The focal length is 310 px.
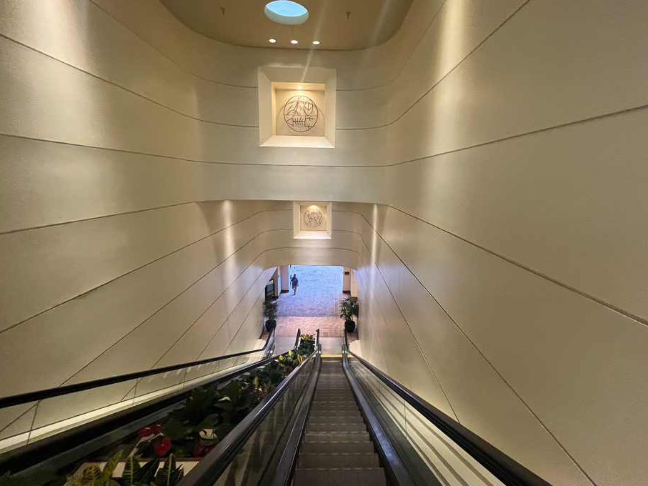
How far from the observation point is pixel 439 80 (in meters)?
2.65

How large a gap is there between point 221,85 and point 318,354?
5591mm

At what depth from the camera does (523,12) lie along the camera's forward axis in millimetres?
1440

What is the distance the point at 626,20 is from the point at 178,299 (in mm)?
5079

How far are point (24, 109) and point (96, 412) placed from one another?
2351 millimetres

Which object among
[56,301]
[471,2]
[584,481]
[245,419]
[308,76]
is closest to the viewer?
[584,481]

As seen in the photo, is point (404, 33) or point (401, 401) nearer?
point (401, 401)

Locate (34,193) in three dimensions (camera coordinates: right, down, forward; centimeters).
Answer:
(-214, -37, 242)

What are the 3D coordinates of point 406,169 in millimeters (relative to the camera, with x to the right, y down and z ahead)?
(1053, -923, 3848)

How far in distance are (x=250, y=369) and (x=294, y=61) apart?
17.3ft

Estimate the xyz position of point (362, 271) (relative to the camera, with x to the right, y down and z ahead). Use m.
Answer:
(1.10, 0.79, 8.60)

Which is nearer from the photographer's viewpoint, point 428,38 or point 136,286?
point 428,38

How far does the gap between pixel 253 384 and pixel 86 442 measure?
6.97ft

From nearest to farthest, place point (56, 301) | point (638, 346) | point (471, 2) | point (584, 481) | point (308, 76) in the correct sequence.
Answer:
point (638, 346)
point (584, 481)
point (471, 2)
point (56, 301)
point (308, 76)

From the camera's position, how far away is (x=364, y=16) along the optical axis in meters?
4.50

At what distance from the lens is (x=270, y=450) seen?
5.94 feet

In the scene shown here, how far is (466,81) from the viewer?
210 centimetres

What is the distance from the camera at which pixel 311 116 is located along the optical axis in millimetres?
6232

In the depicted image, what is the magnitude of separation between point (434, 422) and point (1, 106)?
323 cm

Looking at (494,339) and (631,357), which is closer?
(631,357)

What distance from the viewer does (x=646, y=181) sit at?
829mm

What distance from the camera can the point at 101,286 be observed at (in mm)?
3096

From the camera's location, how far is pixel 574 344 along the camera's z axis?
1.08 meters
